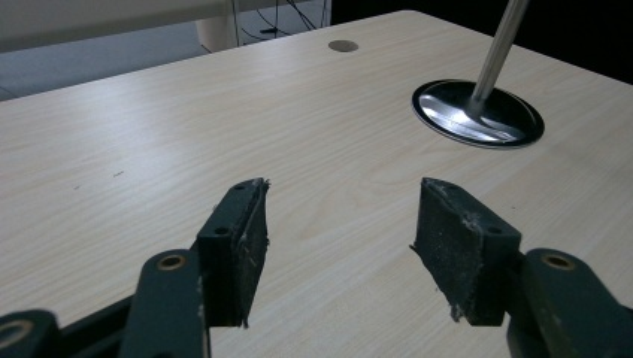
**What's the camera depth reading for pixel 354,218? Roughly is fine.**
26 cm.

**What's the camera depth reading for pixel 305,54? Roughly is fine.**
50 cm.

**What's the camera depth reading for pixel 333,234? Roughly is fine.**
25 cm.

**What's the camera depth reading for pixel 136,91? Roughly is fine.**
40 cm.

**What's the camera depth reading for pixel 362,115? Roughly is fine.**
38 cm.

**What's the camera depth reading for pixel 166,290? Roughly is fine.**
6 cm.

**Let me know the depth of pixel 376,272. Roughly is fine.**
23 cm.

